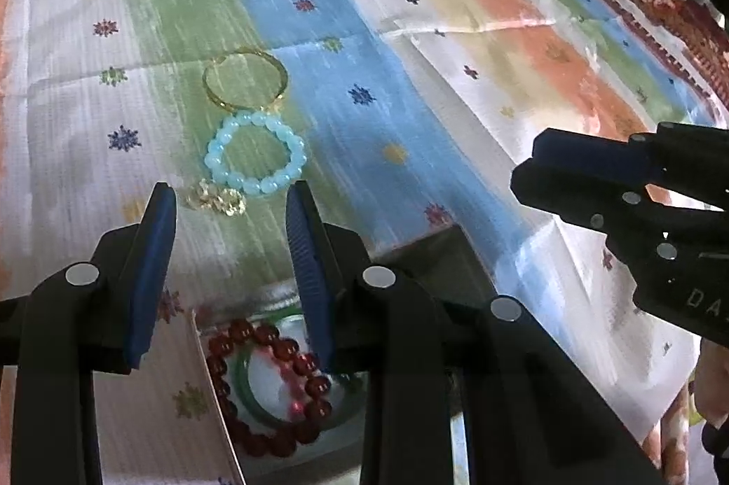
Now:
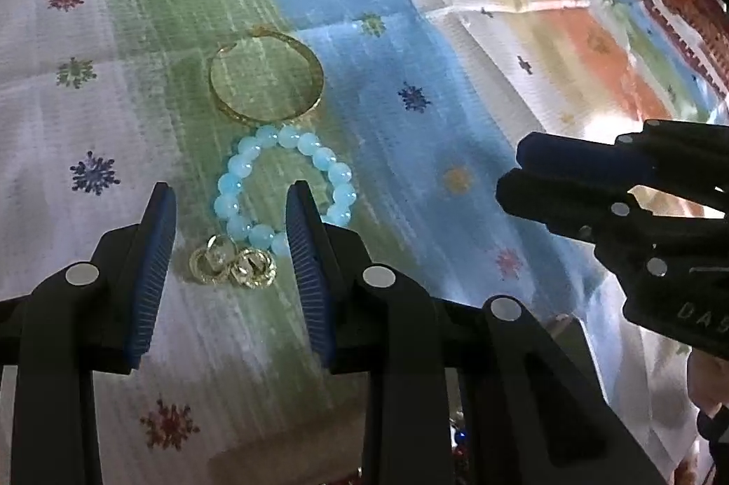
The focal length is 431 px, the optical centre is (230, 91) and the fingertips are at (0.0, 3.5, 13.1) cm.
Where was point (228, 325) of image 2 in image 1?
[209, 237]
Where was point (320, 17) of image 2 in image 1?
[291, 39]
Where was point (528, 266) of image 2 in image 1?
[455, 218]
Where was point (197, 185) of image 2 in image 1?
[194, 148]
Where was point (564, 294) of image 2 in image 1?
[490, 243]
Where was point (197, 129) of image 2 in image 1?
[195, 113]
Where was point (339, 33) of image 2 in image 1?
[304, 50]
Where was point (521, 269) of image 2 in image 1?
[448, 219]
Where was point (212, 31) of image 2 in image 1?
[209, 49]
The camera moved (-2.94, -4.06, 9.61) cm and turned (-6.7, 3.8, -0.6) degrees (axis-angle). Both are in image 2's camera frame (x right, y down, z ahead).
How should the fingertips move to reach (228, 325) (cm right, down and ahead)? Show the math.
Match in image 1: (209, 237)
Lens distortion: too large to triangulate
Estimated depth ~ 16.2 cm
Right of the camera ~ -0.1 cm
Down from the camera ~ 9.9 cm
From the fingertips = (right, down, depth) - fingertips = (-0.1, 9.9, 16.2) - (0.0, 3.5, 13.1) = (-0.1, 6.4, 3.1) cm
Between the fingers? no
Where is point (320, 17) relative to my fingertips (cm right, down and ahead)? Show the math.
Match in image 1: (291, 39)
Lens distortion: small
Without the rotation = (291, 39) rotated by (6.7, -3.8, 0.6) degrees = (264, -12)
Disparity in x = 264 - 320 = -56 px
Pixels from centre = 264 - 230 = 34 px
Depth = (focal length * move right - pixels from centre * move ahead) / disparity = (431 * (-2.94) - 34 * 9.61) / (-56) = (-1267.14 - 326.74) / (-56) = -1593.88 / (-56) = 28.5 cm
Right of the camera ~ 6.1 cm
Down from the camera ~ -5.1 cm
From the fingertips = (right, down, depth) - fingertips = (6.1, -5.1, 28.5) - (0.0, 3.5, 13.1) = (6.1, -8.6, 15.4) cm
Between the fingers? no
